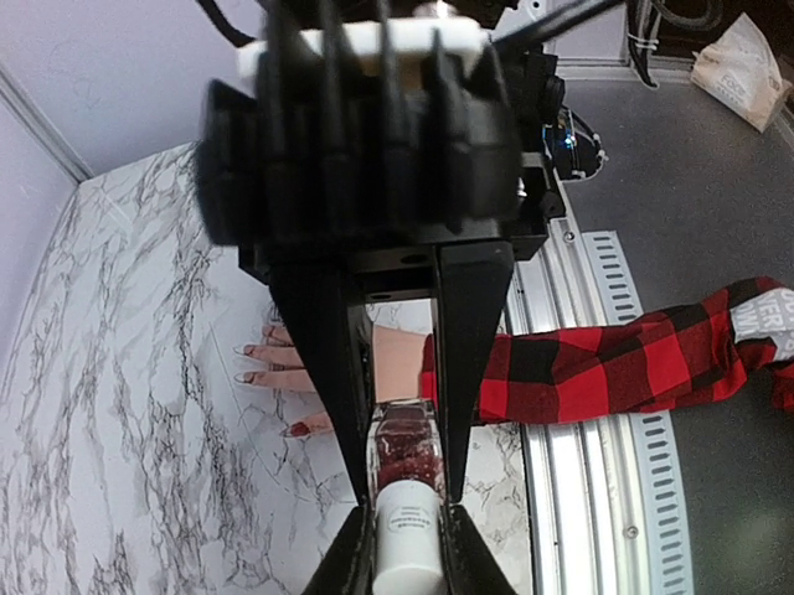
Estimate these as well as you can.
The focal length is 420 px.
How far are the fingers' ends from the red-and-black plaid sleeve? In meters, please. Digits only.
0.274
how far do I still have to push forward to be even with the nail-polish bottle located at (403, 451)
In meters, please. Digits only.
0.017
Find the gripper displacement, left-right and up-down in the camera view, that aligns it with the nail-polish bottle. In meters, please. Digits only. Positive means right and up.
(-0.001, 0.009)
